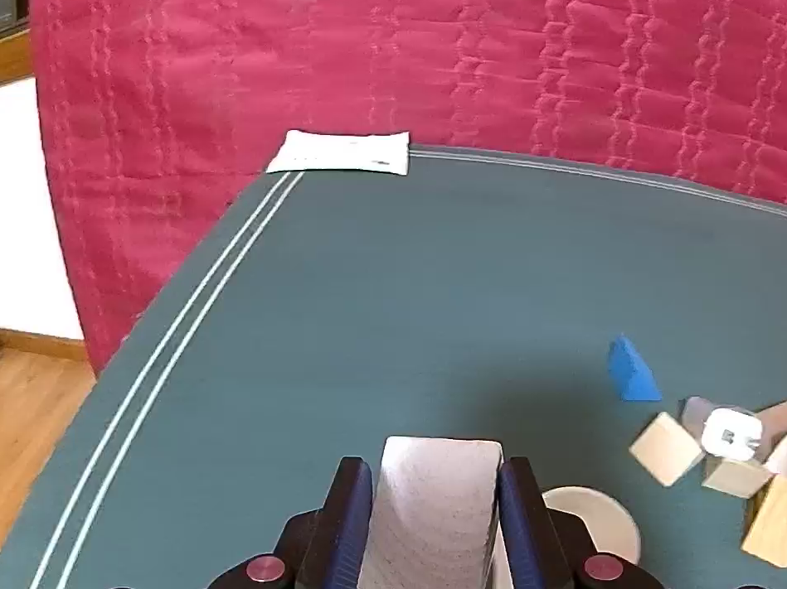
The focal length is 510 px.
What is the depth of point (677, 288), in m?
0.380
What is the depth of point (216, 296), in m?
0.325
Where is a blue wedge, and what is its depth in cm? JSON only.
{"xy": [632, 371], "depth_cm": 26.3}
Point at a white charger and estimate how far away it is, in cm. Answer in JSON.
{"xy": [733, 432], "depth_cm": 21.3}
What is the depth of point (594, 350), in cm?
31.1
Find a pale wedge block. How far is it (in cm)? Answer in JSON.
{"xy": [433, 514], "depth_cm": 11.2}
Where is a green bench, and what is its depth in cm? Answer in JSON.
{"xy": [404, 320], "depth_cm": 32.1}
